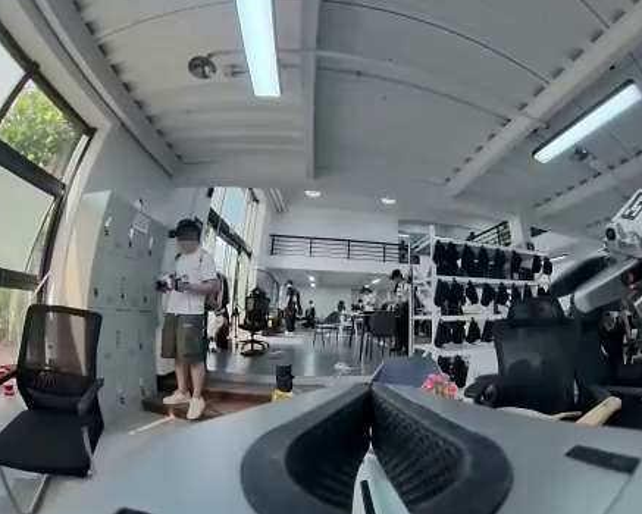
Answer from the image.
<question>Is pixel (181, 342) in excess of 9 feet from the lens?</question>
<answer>no</answer>
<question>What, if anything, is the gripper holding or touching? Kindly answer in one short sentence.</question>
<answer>The gripper does not appear to be holding anything.</answer>
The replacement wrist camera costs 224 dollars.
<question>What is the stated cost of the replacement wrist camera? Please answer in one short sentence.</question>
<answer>The replacement wrist camera costs 224 dollars.</answer>
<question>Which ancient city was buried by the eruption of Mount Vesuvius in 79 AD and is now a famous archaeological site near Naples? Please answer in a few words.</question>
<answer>The city of Pompeii</answer>
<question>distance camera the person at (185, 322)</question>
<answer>5.9 feet</answer>
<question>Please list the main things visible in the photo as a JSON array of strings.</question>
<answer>["office chairs", "metal lockers", "people", "white shelving rack with dark items", "ceiling lights", "windows", "balcony railing", "pink and red flowers", "gripper fingers"]</answer>
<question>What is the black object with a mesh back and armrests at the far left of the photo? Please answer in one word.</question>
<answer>Chair</answer>
